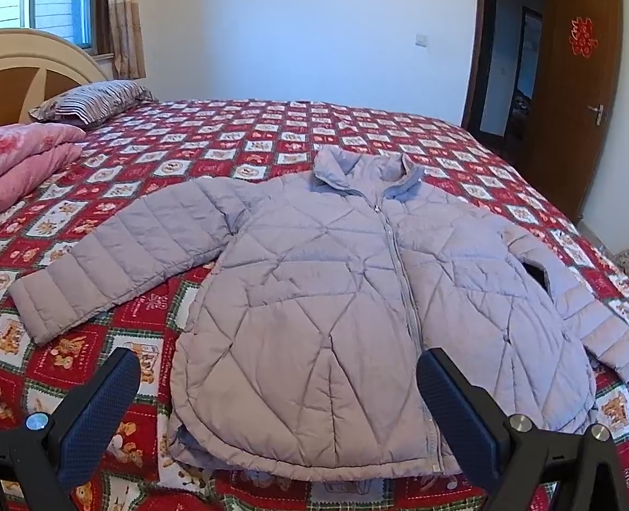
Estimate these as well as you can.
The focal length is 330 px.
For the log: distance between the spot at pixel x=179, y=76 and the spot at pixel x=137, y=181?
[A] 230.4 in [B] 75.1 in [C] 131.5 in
[B] 75.1 in
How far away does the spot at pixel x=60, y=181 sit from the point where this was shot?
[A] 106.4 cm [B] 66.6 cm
[B] 66.6 cm
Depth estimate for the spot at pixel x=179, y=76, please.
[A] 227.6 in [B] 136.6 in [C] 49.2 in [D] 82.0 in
[D] 82.0 in
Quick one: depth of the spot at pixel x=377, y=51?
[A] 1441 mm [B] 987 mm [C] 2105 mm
[C] 2105 mm
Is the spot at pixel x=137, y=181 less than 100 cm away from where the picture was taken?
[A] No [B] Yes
[B] Yes
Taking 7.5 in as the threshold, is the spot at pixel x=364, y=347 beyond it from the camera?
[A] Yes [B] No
[A] Yes
